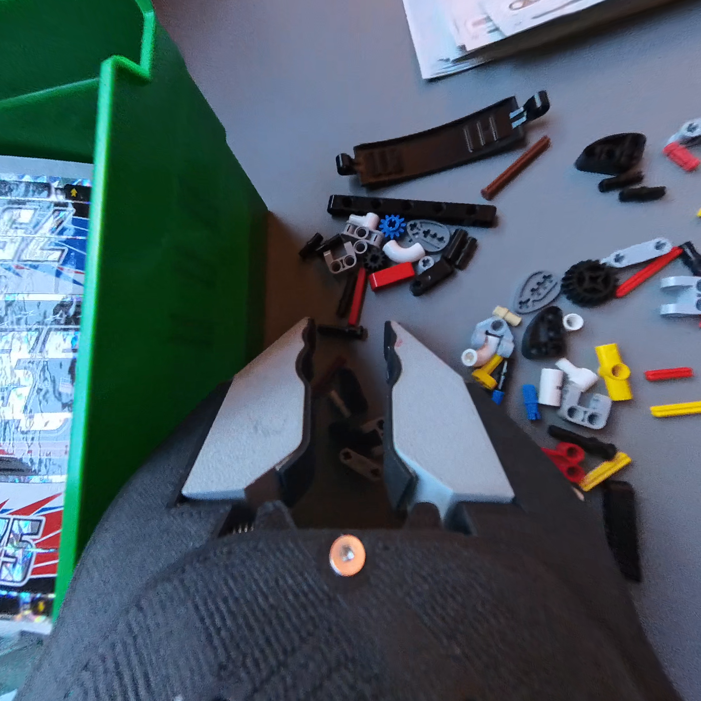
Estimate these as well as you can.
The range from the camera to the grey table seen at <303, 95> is 18.0 centimetres.
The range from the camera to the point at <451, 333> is 14.8 centimetres.
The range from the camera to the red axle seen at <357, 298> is 15.5 centimetres.
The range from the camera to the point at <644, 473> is 12.6 centimetres.
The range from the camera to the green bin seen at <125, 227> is 7.6 centimetres.
